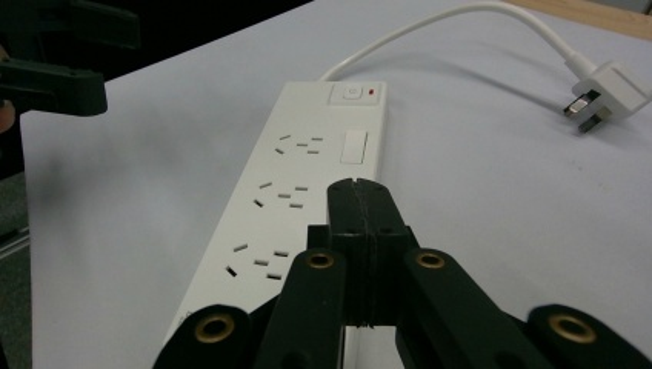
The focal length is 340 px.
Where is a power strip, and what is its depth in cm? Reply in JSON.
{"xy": [320, 142], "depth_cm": 22.2}
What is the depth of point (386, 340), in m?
0.160
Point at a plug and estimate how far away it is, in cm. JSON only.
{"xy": [614, 94], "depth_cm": 20.6}
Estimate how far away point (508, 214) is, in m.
0.195
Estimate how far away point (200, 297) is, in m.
0.162
